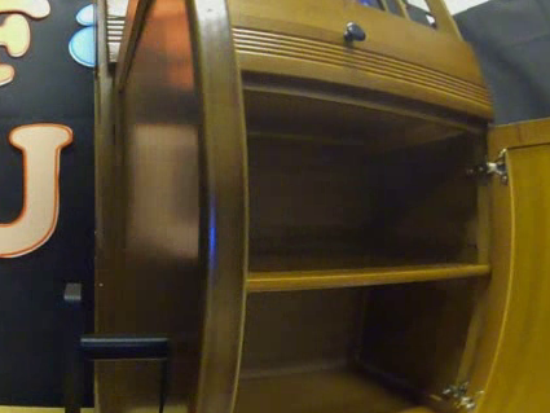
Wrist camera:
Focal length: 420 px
The point at [338, 178] to the point at [268, 303], how far in cm? Digits only.
31.4
Estimate the depth separation of the point at [268, 303] relative to the point at [269, 82]. I need it in cm. Digits only.
38.9
Report the depth value at the point at [338, 178]. I need it in cm. Digits only.
85.1
